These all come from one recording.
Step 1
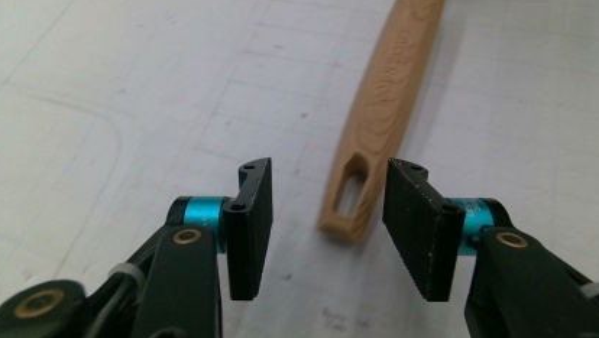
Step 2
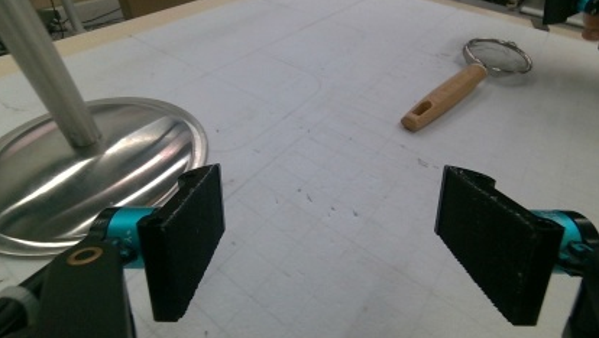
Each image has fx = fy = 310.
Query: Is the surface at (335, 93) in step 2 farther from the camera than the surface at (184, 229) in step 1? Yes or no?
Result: Yes.
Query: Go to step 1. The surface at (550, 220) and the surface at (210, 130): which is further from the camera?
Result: The surface at (210, 130).
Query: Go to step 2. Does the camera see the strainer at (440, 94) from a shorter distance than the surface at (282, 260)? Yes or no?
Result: No.
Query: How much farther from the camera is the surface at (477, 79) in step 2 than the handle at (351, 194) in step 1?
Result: 17.3 centimeters.
